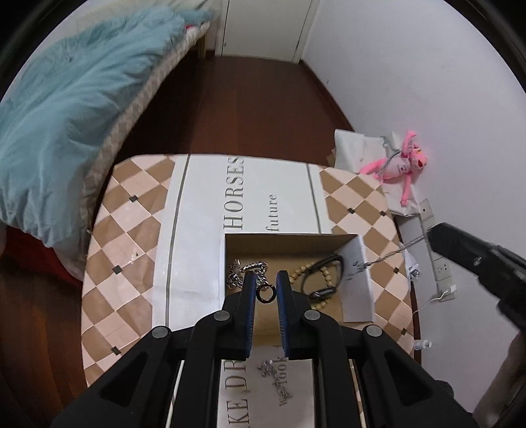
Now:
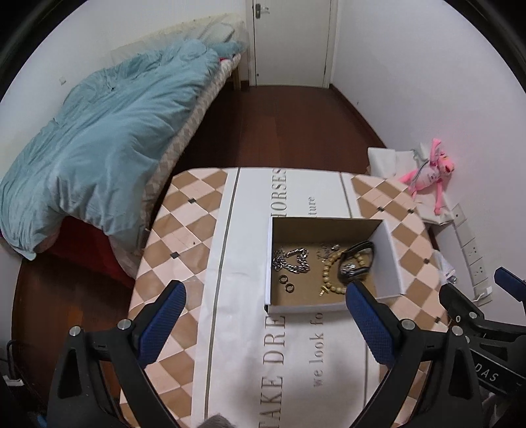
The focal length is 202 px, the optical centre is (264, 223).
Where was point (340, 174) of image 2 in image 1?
[307, 167]
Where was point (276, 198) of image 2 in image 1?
[231, 195]
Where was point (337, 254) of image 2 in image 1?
[301, 269]
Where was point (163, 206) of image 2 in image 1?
[103, 206]
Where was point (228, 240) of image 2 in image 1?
[175, 250]
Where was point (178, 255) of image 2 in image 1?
[120, 270]
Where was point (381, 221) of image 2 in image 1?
[355, 236]
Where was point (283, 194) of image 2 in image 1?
[240, 190]
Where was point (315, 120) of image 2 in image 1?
[280, 96]
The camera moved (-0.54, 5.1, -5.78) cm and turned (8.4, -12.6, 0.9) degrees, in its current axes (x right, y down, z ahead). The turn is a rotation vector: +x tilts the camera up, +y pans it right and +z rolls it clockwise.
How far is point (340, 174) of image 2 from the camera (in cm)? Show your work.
Same point in image 1: (307, 167)
Lens distortion: too large to triangulate
Depth ~ 41.7 cm
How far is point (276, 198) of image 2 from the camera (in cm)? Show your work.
Same point in image 1: (231, 195)
Lens distortion: small
Corrected for the turn = (231, 195) rotated by (-8.4, 12.6, -0.9) degrees = (276, 225)
Disparity in y = 225 - 198 = 27 px
Pixels from centre = 225 - 223 = 2 px
Depth = (focal length * move down - pixels from centre * move ahead) / disparity = (202 * 5.1 - 2 * (-5.78)) / 27 = (1030.2 - (-11.56)) / 27 = 1041.76 / 27 = 38.6 cm
